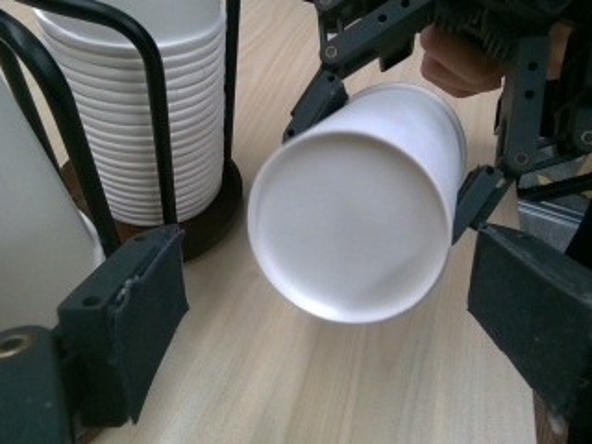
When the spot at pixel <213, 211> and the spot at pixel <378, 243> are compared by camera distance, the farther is the spot at pixel <213, 211>.
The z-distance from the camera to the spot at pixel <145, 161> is 18 centimeters.
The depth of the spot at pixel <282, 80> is 35 centimeters.
